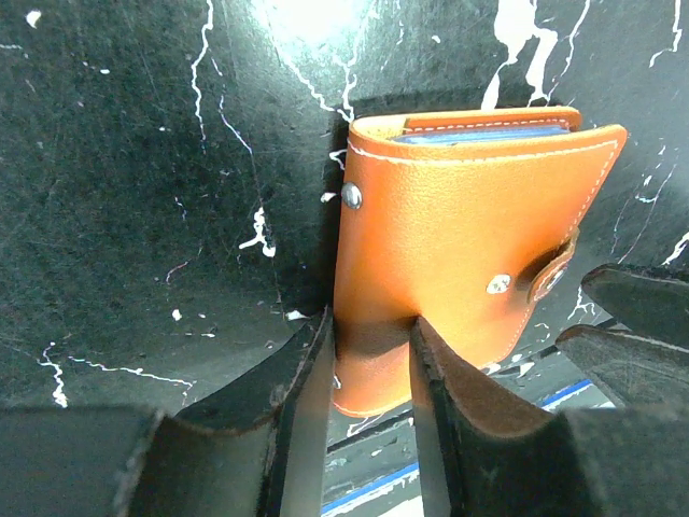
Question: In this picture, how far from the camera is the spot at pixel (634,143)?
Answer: 156 millimeters

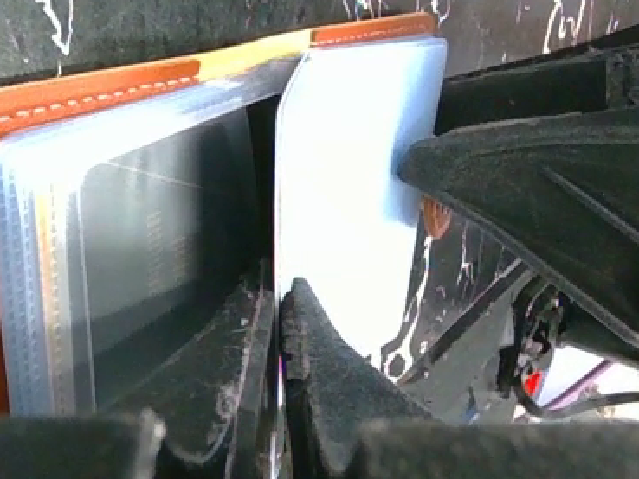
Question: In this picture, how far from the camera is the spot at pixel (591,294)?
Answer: 198 millimeters

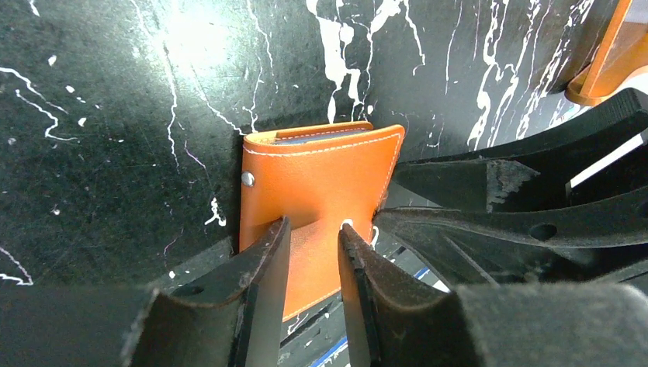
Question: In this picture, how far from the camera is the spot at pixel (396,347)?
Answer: 54 millimeters

